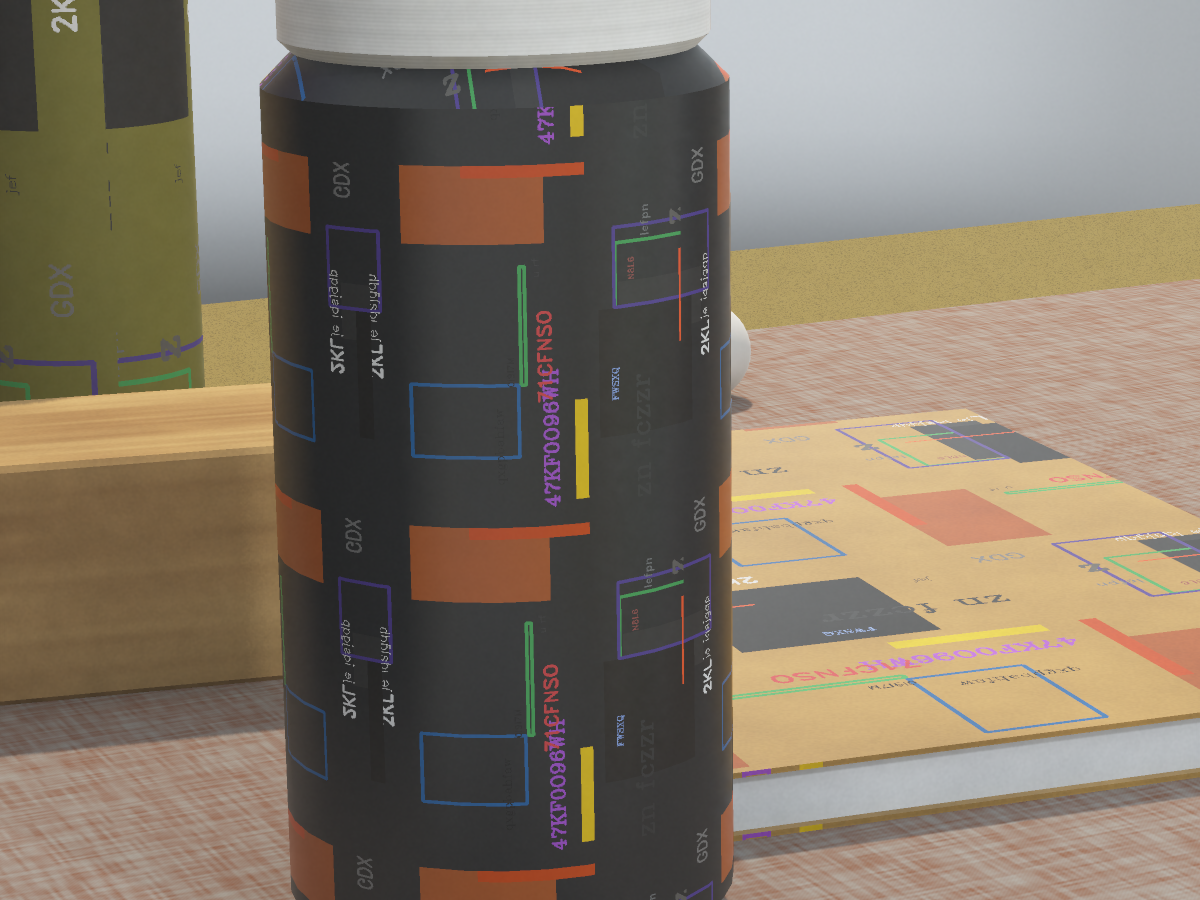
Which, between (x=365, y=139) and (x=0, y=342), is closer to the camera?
(x=365, y=139)

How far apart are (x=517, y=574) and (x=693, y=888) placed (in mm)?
61

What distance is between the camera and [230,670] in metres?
0.617

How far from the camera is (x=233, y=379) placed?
467.6 cm

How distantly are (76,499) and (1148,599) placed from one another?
0.211 m

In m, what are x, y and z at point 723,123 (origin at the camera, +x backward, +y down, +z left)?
(-0.463, -0.048, -0.018)

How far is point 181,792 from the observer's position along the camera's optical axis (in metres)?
0.557

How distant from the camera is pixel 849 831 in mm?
533

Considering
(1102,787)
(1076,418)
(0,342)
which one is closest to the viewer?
(1102,787)

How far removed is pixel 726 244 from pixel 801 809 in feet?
0.373

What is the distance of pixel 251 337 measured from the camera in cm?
498.3

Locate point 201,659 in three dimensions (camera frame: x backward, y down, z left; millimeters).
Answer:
(-615, 41, 78)

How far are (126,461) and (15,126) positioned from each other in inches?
4.70

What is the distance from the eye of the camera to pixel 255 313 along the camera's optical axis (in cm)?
517.9

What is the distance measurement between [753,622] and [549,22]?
0.201 metres

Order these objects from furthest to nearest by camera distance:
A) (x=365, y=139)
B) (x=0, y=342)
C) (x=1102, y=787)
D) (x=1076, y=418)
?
1. (x=1076, y=418)
2. (x=0, y=342)
3. (x=1102, y=787)
4. (x=365, y=139)

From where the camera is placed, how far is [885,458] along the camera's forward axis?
74.2cm

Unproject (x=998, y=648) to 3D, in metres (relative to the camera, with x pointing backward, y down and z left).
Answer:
(-0.593, 0.037, -0.075)

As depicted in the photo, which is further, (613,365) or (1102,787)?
(1102,787)

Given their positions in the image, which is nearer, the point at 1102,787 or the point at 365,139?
the point at 365,139

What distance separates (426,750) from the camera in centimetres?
46.0

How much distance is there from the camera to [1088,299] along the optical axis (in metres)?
0.996

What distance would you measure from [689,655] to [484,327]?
0.062 meters
